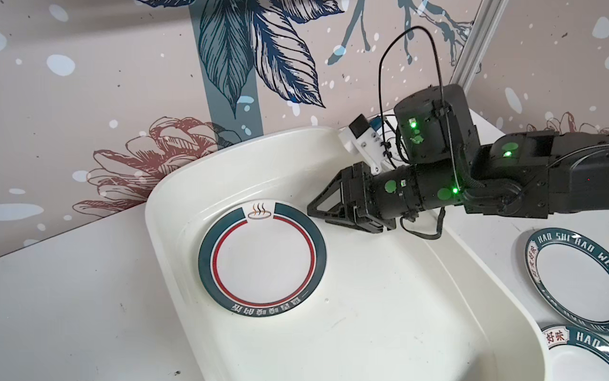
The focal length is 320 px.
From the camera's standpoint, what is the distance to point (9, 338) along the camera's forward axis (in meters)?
0.39

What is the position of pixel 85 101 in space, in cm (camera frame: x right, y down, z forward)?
(-26.4, -9.9, 43.1)

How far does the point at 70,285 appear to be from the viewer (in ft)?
1.43

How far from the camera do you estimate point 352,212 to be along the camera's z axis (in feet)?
1.30

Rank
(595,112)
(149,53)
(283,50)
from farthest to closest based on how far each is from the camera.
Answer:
(595,112) > (283,50) > (149,53)

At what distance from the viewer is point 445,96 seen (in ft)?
1.00

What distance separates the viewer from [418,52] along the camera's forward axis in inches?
28.23

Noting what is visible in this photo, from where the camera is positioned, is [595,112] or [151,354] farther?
[595,112]

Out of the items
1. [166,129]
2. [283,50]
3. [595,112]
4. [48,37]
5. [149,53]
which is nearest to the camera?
[48,37]

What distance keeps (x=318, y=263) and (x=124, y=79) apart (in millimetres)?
335

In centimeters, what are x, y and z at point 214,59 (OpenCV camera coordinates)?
(-12.4, -17.3, 48.8)

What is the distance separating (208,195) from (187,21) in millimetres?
213

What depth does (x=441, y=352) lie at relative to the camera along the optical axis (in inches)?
15.24

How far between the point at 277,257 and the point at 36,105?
12.73 inches

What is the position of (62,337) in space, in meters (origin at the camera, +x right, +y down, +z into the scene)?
(-0.280, 0.163, 0.393)

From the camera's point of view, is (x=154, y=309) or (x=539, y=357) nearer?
(x=539, y=357)

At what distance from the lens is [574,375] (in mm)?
376

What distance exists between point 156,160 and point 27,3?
215mm

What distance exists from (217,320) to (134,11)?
0.35m

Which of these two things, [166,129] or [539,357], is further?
[166,129]

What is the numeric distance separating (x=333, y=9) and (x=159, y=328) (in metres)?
0.51

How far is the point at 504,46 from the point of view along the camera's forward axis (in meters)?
0.73

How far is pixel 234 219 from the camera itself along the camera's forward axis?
1.631ft
